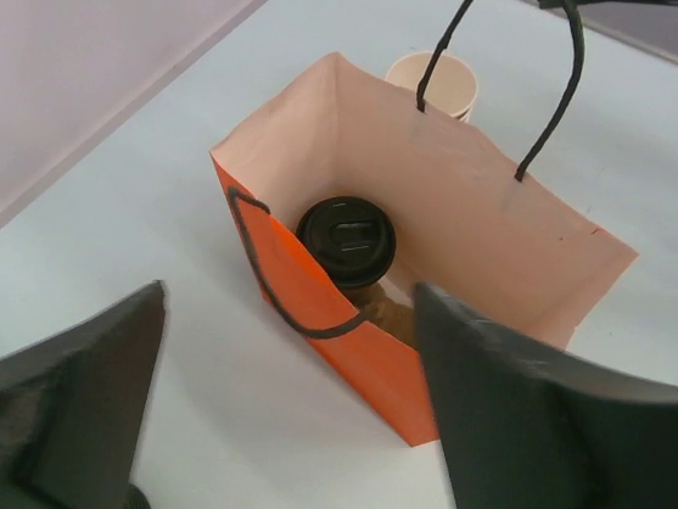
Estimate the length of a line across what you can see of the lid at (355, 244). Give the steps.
Physical size: about 8.5 cm
Edge pixels: (321, 201), (381, 276)
Size in the image = sqrt((381 - 321)^2 + (276 - 201)^2) = 96 px
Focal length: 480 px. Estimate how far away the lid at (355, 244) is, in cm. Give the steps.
Depth = focal length * physical size / size in the image = 480 * 8.5 / 96 = 42.5 cm
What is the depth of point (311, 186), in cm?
43.4
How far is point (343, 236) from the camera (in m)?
0.41
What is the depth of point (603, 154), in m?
0.57
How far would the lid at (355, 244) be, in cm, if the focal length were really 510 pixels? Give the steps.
Depth = focal length * physical size / size in the image = 510 * 8.5 / 96 = 45.2 cm
